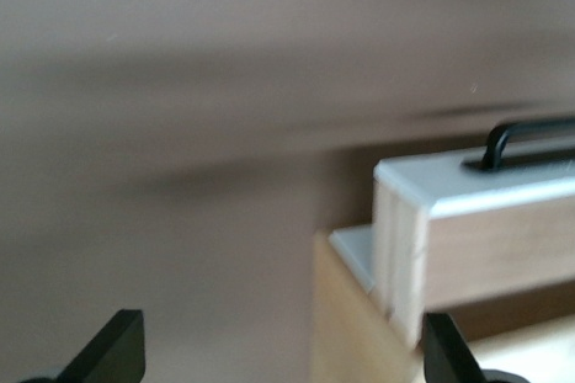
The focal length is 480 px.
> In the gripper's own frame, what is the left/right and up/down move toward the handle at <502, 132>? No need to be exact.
right: 6 inches / up: 2 inches
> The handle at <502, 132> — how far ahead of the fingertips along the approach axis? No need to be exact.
about 8 inches
